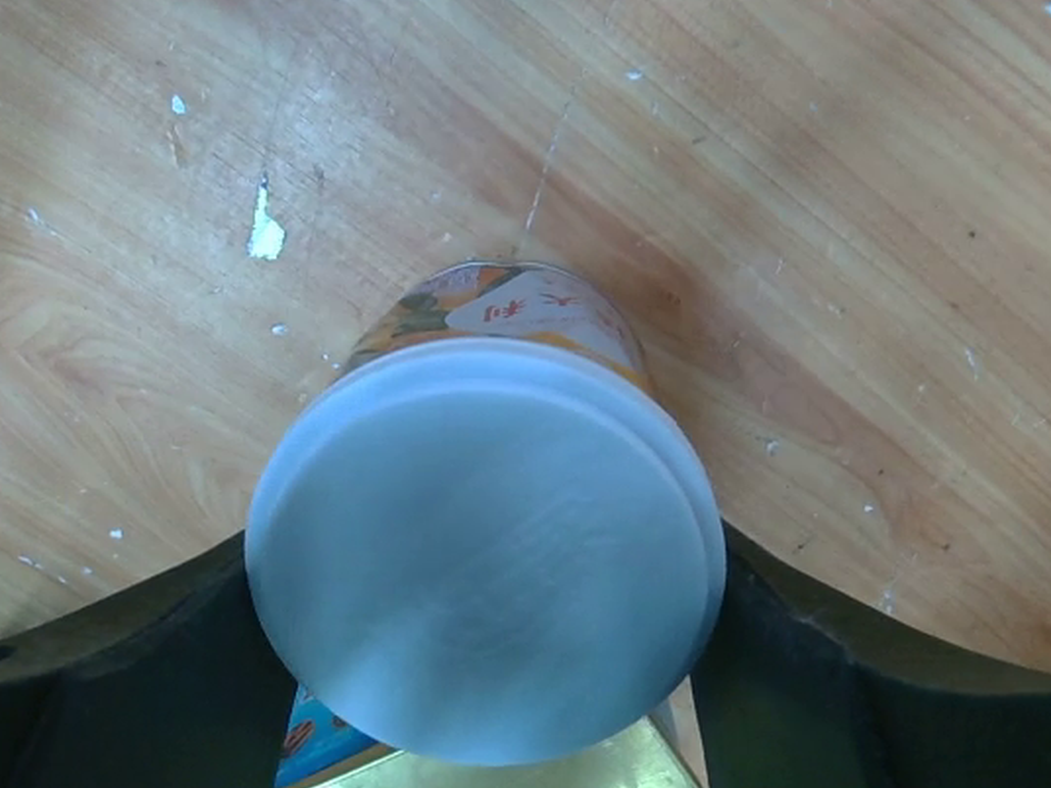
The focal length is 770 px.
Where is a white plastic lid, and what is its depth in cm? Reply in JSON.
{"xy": [485, 553], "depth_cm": 9.9}
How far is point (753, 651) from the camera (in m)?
0.10
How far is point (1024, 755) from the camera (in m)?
0.05
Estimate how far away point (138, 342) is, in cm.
16.7
